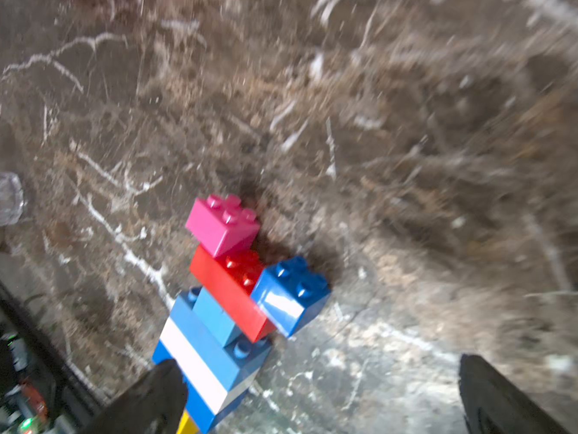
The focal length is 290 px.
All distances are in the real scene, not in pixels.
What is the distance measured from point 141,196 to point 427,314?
252 mm

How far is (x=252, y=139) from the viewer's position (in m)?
0.203

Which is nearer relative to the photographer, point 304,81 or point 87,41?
point 304,81

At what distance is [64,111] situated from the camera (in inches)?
13.84

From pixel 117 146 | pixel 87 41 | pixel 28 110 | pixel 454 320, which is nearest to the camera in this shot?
pixel 454 320

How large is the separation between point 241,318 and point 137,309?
0.163 m

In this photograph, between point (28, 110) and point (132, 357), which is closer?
point (132, 357)

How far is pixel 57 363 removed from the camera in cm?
38.7

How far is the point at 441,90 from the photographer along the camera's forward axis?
0.135m

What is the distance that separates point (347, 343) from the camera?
17.1 centimetres

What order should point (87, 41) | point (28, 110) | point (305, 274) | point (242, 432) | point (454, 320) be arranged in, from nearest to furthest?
point (454, 320) < point (305, 274) < point (242, 432) < point (87, 41) < point (28, 110)

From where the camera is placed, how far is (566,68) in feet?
0.352

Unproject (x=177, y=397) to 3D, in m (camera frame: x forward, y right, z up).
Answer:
(0.102, -0.036, -0.055)

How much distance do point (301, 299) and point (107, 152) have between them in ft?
0.851

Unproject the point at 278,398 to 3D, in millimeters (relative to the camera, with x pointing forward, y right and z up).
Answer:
(203, -6, -115)

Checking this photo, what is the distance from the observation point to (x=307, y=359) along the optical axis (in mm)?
188

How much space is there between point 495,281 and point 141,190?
0.912 feet

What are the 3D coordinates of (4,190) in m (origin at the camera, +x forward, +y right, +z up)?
(0.419, -0.365, 0.033)

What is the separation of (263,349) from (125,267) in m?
0.175

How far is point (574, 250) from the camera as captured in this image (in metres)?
0.109

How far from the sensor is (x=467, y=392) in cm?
8.8

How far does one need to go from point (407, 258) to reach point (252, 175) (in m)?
0.114

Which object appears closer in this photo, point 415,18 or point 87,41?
point 415,18
